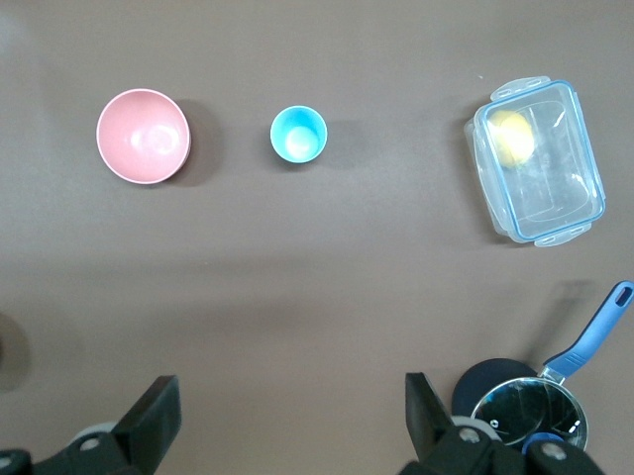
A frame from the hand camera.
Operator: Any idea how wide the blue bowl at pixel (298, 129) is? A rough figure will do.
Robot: Close to 8 cm.
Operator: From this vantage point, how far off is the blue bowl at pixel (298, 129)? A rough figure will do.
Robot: Somewhere near 59 cm.
